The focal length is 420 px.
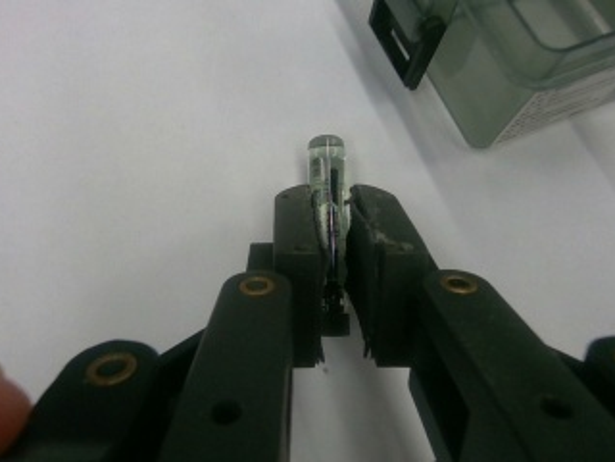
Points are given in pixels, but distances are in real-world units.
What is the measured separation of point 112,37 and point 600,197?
15.8cm

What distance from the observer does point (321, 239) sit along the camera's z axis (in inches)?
3.65

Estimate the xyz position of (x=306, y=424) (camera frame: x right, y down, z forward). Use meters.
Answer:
(0.000, 0.046, 0.100)

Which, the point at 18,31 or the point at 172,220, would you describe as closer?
the point at 172,220

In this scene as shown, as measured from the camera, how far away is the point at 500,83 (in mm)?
97

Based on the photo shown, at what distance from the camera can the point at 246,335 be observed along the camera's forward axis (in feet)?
0.20

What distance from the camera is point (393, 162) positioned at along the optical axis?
0.399 feet

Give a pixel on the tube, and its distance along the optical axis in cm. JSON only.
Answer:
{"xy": [327, 178], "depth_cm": 9.7}

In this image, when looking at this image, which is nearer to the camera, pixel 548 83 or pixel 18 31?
pixel 548 83

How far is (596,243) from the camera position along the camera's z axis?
115 millimetres

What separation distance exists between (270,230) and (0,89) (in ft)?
0.32

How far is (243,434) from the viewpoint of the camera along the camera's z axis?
47 mm

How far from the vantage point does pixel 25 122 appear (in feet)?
0.41

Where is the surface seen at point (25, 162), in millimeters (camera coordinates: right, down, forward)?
(-83, -20, 121)

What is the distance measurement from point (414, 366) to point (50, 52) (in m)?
0.14

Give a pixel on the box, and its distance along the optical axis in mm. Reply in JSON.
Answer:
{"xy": [510, 77], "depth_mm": 90}

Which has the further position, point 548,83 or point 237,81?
point 237,81

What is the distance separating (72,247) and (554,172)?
0.453 ft

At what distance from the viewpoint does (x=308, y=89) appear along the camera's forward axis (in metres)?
0.13
